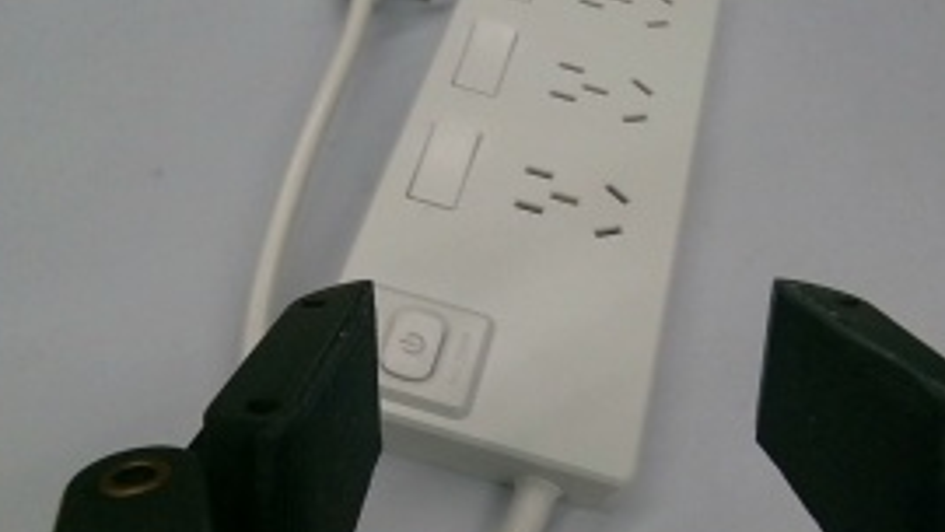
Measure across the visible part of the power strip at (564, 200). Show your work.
Real size ≈ 8.5 cm
Edge pixels: (385, 168), (681, 222)
Apparent size = sqrt((681 - 385)^2 + (222 - 168)^2) = 301 px
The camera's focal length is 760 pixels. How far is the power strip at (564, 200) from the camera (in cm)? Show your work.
Distance from the camera = focal length * real size / apparent size = 760 * 8.5 / 301 = 21.5 cm
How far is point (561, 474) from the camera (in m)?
0.184
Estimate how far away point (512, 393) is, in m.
0.188
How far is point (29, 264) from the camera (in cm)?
21.4
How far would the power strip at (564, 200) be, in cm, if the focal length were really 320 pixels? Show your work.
Distance from the camera = focal length * real size / apparent size = 320 * 8.5 / 301 = 9.0 cm
